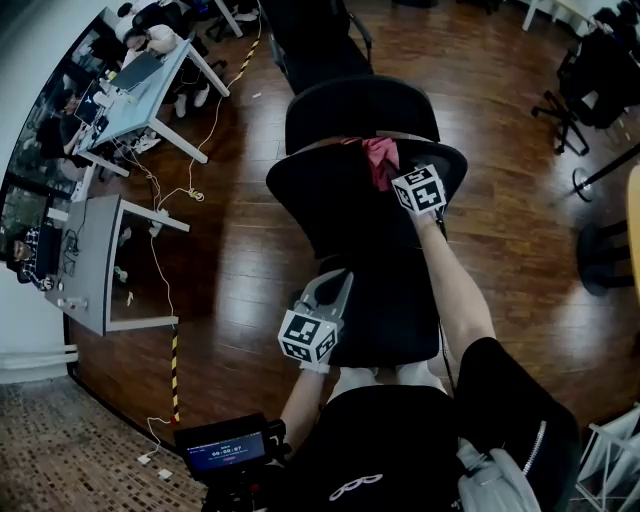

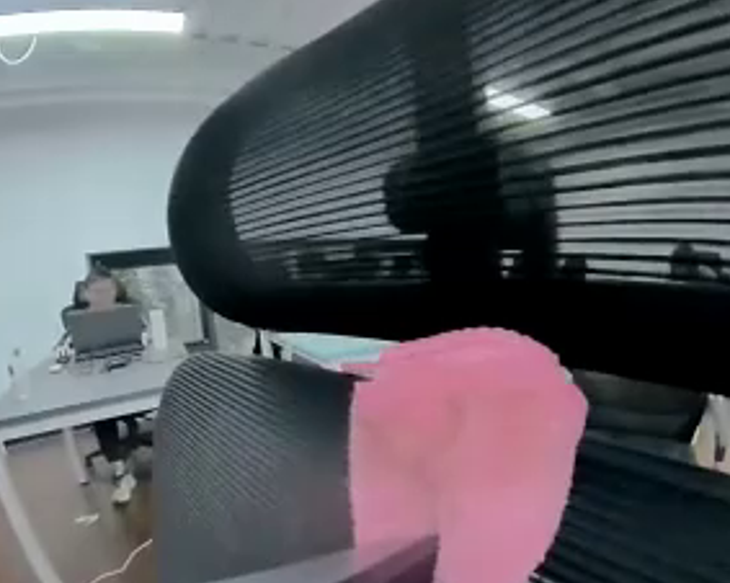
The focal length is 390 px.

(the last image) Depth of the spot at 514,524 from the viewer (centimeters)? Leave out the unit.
7.4
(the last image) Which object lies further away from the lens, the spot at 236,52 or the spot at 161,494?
spot at 236,52
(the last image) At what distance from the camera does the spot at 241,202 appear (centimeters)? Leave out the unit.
20.7
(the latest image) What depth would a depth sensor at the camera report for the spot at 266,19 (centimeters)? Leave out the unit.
274.5
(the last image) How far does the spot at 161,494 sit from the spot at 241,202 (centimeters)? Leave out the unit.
21.1
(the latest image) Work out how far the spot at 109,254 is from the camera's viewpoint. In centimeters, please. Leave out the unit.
301.3
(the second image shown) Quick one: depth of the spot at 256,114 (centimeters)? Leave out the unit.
18.8
